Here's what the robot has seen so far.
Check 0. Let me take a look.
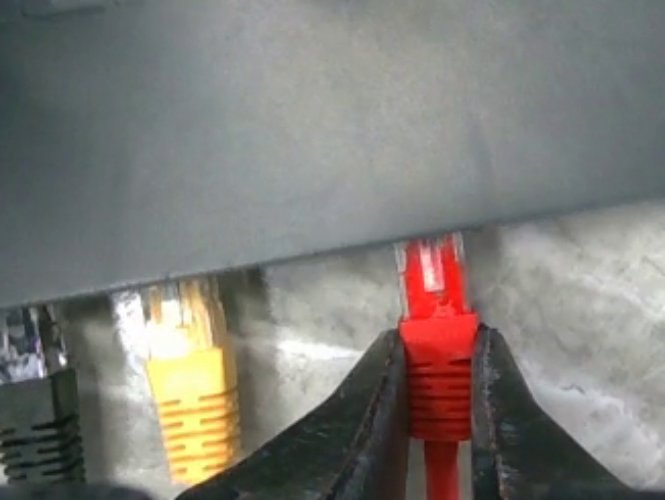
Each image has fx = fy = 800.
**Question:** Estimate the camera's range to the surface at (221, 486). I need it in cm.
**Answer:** 8.1

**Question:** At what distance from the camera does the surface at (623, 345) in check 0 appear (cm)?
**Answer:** 14.7

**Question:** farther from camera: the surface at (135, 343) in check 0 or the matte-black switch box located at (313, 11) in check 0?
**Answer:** surface at (135, 343) in check 0

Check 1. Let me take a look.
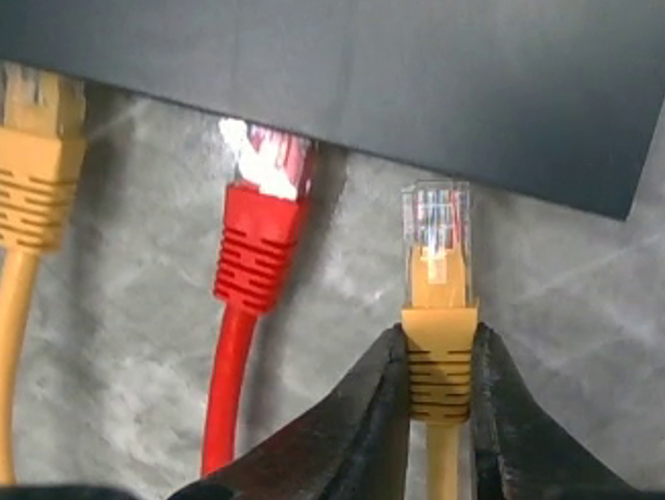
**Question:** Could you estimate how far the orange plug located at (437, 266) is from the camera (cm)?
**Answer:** 13.8

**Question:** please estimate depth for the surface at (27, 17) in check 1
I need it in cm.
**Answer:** 13.5

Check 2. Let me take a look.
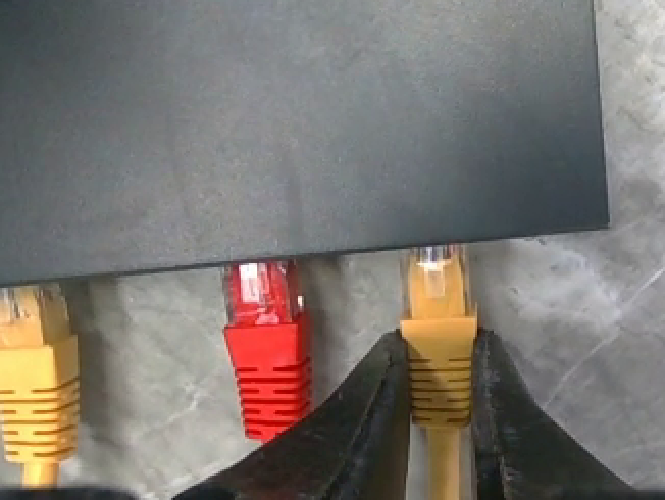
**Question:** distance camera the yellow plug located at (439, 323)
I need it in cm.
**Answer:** 14.0

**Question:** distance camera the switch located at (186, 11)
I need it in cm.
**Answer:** 13.0

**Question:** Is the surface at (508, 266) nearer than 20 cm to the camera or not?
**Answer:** yes

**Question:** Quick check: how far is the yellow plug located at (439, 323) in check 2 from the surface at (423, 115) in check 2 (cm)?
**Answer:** 3.7

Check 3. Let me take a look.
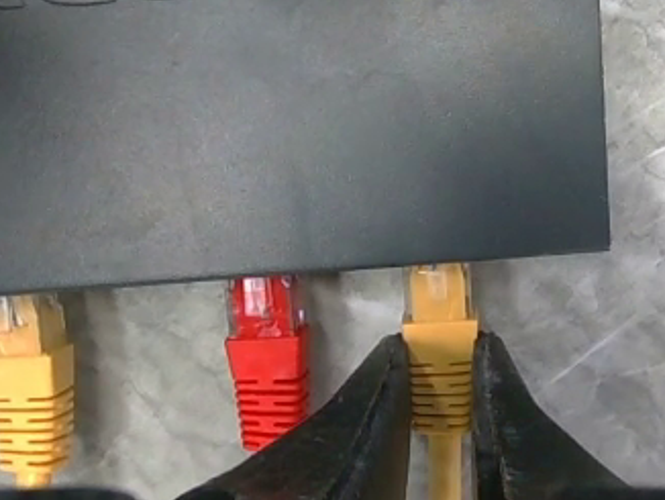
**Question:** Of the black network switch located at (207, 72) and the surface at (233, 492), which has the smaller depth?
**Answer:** surface at (233, 492)

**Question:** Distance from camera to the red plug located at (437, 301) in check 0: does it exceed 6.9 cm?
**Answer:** yes

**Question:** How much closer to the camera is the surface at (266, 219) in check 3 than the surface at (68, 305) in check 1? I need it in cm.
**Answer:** 4.4

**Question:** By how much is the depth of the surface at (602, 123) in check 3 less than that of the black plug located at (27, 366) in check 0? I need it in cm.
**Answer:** 2.0

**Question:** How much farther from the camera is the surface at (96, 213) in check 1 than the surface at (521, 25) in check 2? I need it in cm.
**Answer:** 4.7

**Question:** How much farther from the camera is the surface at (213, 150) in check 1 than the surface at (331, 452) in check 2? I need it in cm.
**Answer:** 7.0

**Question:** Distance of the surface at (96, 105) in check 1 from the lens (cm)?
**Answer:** 16.3

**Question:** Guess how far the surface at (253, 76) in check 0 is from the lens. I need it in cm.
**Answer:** 12.8

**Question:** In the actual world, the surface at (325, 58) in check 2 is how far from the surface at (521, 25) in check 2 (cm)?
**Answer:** 3.1

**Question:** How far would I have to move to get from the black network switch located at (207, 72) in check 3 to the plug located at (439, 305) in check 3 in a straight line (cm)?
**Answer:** 5.4

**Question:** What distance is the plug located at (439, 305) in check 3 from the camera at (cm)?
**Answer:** 13.9

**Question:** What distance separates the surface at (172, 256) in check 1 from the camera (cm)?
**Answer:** 16.6

